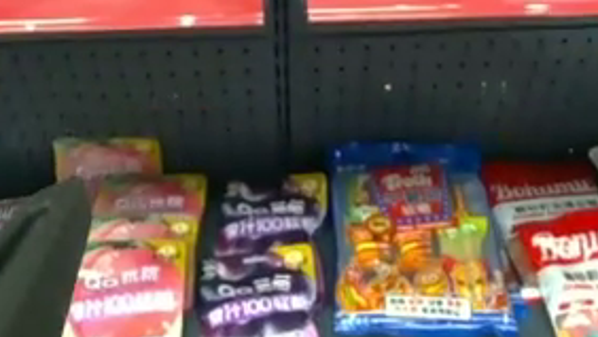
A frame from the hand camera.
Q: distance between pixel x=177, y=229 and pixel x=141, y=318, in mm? About 105 mm
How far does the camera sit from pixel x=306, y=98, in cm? About 71.3 cm
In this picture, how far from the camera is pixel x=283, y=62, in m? About 0.682 m
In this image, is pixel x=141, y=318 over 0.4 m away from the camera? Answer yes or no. Yes
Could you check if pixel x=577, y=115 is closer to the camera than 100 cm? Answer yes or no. Yes
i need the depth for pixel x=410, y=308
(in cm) About 59.5 cm
